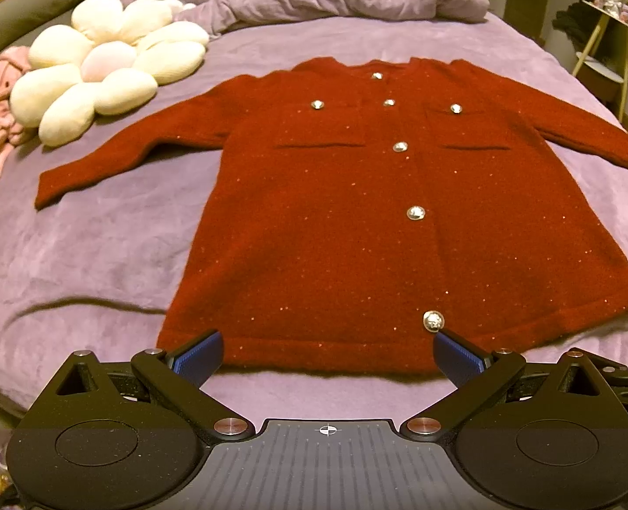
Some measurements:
Where in the image do you see a cream flower-shaped cushion, and how far from the camera (in centimeters)?
(x=103, y=67), 58.2cm
Locate a bed with one point.
(x=85, y=247)
Tell me the distance from the camera to the point at (x=379, y=255). (in centimeters)
28.3cm
